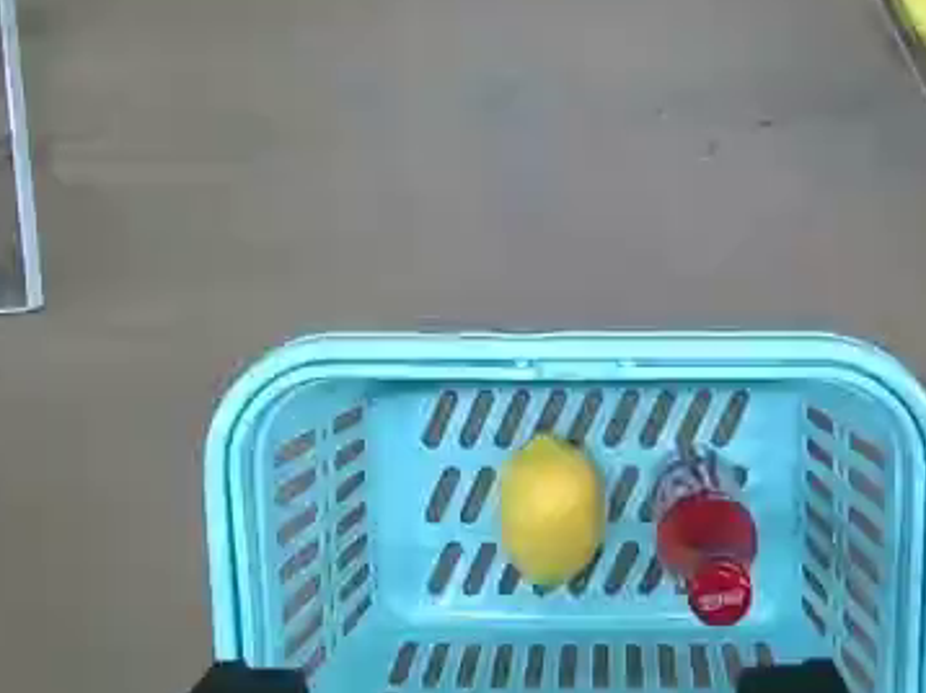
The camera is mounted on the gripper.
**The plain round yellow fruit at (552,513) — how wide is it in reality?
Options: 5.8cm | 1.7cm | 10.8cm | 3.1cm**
5.8cm

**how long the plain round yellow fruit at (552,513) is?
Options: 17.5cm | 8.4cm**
8.4cm

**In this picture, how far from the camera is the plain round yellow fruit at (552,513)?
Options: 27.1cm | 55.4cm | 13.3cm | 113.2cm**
55.4cm

